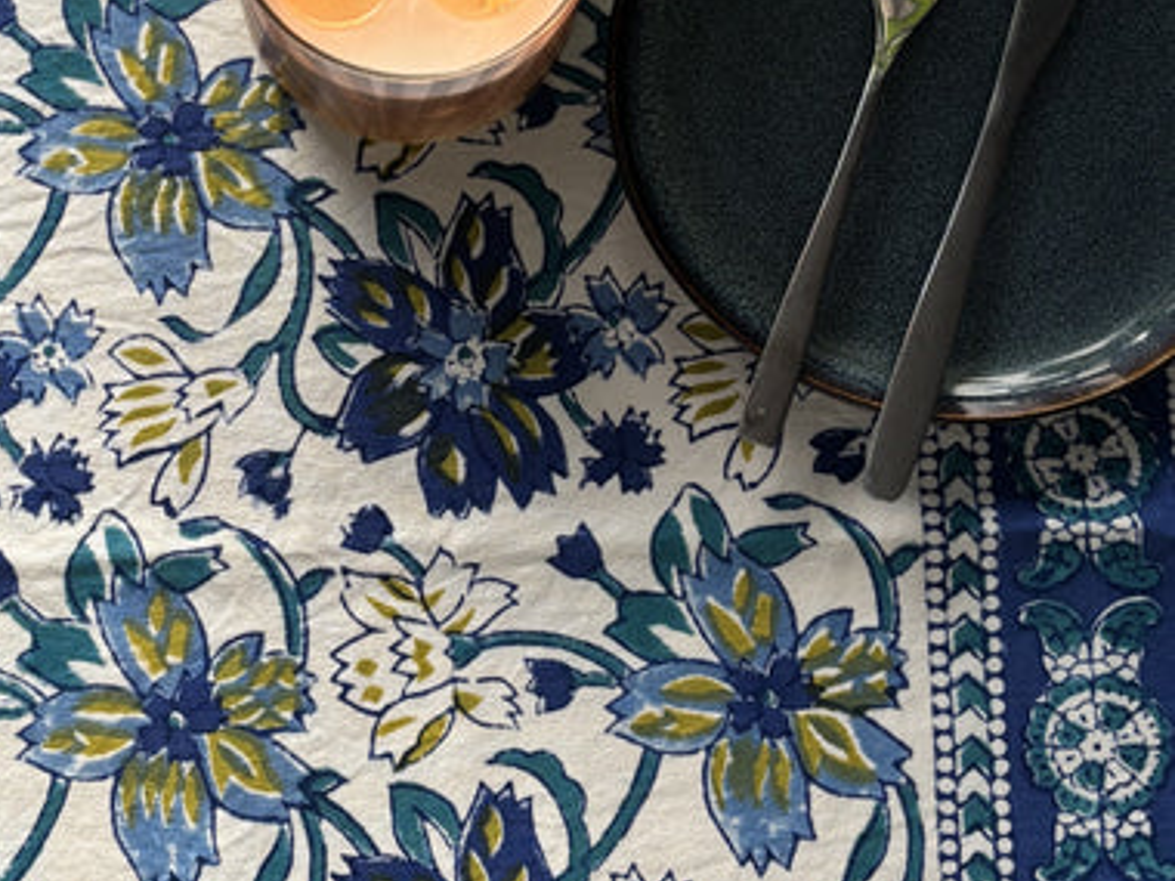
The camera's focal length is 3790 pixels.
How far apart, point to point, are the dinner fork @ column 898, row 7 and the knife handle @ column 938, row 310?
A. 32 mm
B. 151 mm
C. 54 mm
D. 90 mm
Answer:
D. 90 mm
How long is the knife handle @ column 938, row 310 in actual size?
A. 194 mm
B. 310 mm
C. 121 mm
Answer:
C. 121 mm
